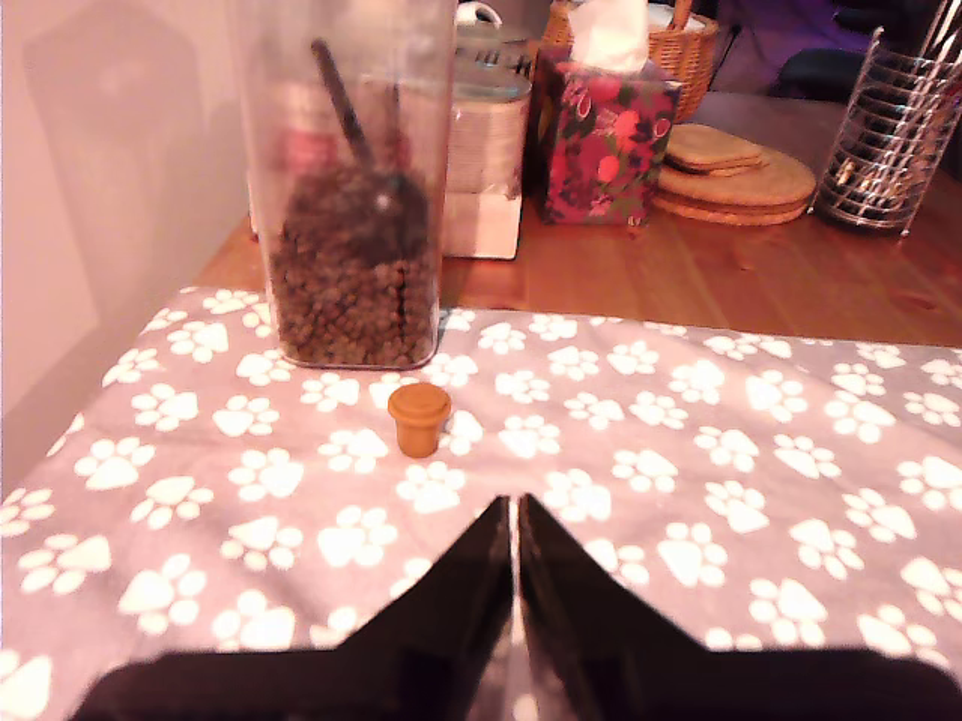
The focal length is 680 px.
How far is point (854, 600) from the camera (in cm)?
28.9
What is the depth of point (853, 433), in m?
0.370
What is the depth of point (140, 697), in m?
0.056
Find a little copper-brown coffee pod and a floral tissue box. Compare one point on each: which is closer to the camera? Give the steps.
Little copper-brown coffee pod: at (418, 406), depth ≈ 32.4 cm
Floral tissue box: at (598, 123), depth ≈ 54.1 cm
Comparison: 32.4 < 54.1
Answer: little copper-brown coffee pod
